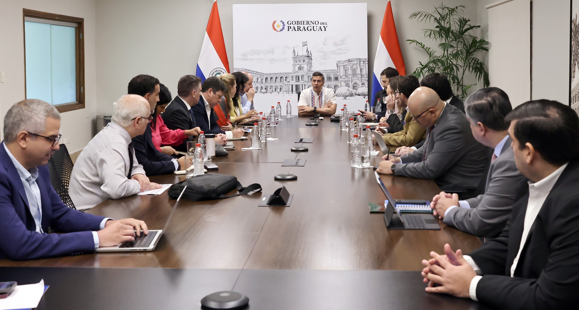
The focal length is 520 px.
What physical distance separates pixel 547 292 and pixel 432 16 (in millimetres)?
7696

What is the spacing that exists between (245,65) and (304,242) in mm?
6785

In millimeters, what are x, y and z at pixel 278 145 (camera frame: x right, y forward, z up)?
(-103, 4758, 90)

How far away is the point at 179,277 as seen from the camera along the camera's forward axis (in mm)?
1682

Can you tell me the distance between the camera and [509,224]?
181 cm

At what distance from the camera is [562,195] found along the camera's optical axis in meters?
1.42

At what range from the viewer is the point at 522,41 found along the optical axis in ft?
20.6

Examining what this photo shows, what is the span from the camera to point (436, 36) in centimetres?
836

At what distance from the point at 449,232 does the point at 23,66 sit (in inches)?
260

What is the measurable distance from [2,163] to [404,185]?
2072mm

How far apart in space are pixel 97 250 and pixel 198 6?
7.39m

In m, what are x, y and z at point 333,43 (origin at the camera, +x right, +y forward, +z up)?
(0.72, 8.42, 1.82)

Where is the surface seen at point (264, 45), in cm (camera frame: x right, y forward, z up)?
(-41, 847, 180)

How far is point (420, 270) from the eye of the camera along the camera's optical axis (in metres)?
1.73

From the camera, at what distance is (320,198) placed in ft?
9.00

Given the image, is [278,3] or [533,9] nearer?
[533,9]

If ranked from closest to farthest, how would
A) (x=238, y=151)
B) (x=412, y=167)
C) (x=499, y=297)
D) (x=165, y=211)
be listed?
(x=499, y=297) → (x=165, y=211) → (x=412, y=167) → (x=238, y=151)

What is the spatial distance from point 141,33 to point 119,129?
629cm

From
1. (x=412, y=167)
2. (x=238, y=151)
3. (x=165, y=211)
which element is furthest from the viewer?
(x=238, y=151)

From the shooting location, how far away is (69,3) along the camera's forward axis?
797 cm

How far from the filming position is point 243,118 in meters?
6.66

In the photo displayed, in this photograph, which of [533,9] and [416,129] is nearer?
[416,129]

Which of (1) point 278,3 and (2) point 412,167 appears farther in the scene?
(1) point 278,3
